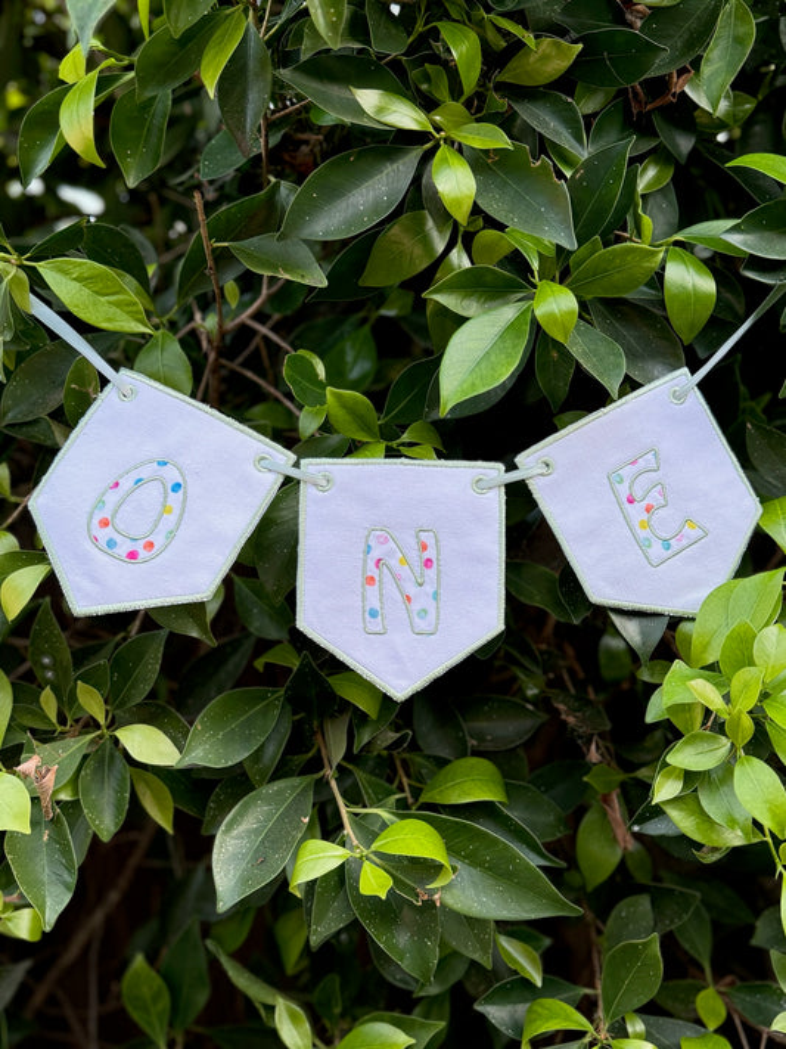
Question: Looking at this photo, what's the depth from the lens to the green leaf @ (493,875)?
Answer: 826 mm

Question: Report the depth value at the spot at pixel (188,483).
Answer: 802 mm

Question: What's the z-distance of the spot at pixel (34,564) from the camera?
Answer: 852 mm

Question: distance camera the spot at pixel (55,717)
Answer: 885 mm

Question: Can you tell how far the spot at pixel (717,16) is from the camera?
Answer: 836 mm

